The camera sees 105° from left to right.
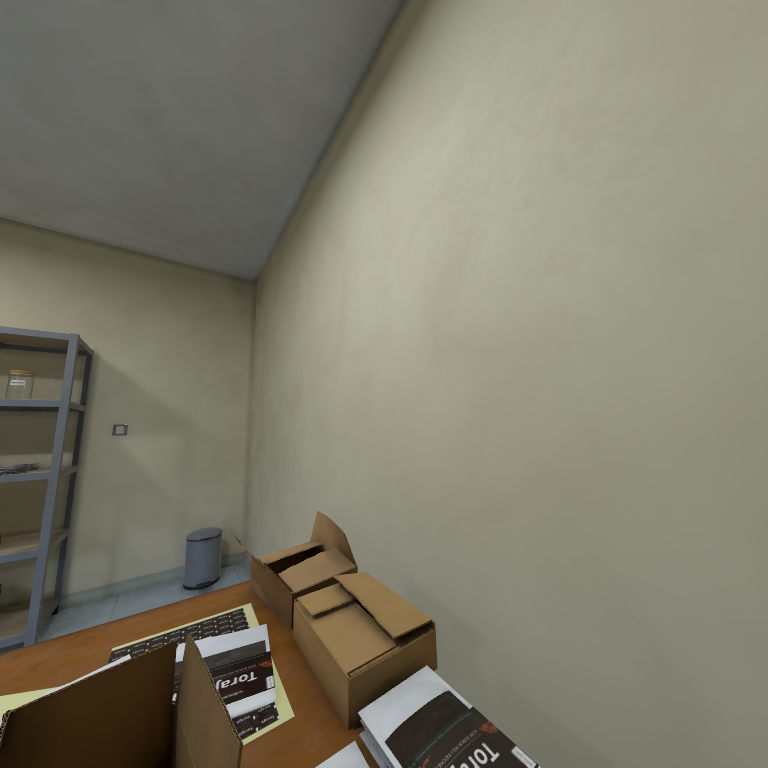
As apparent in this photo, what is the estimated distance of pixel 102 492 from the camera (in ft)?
7.054

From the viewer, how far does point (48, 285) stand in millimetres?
2144

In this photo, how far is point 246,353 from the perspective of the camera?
9.419 feet

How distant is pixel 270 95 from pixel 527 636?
2.170 metres

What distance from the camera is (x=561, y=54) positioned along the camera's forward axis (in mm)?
587

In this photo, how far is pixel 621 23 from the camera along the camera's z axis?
0.505 meters

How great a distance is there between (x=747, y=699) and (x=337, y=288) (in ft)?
4.889

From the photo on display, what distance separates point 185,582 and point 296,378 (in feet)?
6.014

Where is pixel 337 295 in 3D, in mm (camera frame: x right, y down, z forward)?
(-222, -422, 1384)

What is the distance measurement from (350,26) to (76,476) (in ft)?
10.000

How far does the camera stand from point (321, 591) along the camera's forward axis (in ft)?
1.911

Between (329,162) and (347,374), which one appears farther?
(329,162)

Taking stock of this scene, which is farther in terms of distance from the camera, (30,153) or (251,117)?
(30,153)

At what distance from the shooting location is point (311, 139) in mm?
1574

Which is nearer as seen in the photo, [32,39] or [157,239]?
[32,39]

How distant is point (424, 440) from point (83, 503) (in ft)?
8.829

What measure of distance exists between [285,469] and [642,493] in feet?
5.832

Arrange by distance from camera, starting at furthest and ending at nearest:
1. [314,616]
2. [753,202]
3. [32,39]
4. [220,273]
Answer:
[220,273]
[32,39]
[314,616]
[753,202]

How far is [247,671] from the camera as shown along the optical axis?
46.8 cm

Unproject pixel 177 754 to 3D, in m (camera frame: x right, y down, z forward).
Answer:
(-0.231, 0.415, 0.325)

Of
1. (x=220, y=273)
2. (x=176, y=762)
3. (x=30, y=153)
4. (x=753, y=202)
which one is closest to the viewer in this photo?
(x=176, y=762)

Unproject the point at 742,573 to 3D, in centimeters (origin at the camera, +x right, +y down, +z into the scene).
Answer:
(44.4, 23.5, 35.9)

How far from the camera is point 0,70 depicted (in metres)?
1.242
